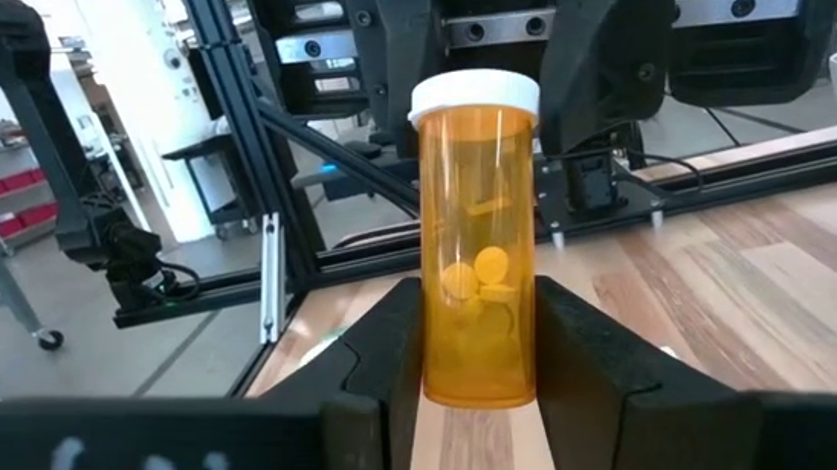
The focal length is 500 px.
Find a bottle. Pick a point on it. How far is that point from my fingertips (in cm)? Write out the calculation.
Where the fingertips would meet: at (472, 299), depth ≈ 10.9 cm
Bottle: at (474, 257), depth ≈ 9.3 cm
Ahead = object depth − fingertip depth = 9.3 − 10.9 = -1.6 cm
Right of the fingertips ≈ -0.1 cm
Down from the fingertips ≈ -1.1 cm
Total distance = √(ahead² + right² + down²) = √((-1.6)² + (-0.1)² + (-1.1)²) = 1.9 cm
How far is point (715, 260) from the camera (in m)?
0.44
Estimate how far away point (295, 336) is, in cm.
51.7
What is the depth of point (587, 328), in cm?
7.9
